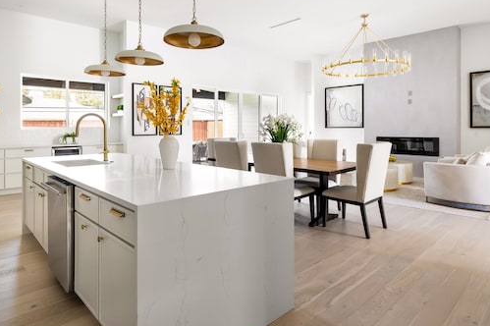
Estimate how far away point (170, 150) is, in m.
2.299
